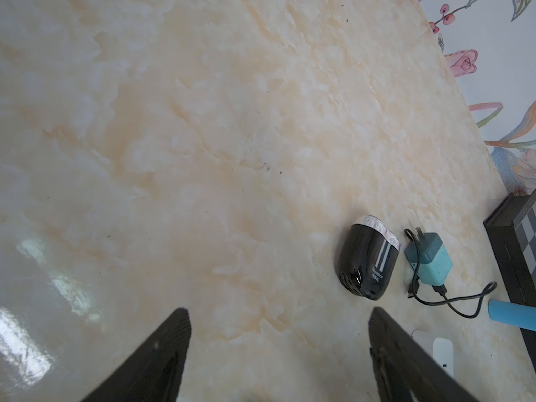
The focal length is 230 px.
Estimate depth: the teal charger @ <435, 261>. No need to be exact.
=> 267mm
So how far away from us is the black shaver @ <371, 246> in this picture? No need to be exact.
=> 218mm
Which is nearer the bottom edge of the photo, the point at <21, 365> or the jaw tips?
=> The point at <21, 365>
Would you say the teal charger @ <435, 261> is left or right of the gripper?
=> Right
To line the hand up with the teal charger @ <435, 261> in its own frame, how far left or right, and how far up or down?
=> Right 179mm, down 100mm
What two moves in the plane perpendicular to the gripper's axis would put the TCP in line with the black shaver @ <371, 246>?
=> Right 86mm, down 54mm
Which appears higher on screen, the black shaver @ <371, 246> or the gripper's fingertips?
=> The black shaver @ <371, 246>
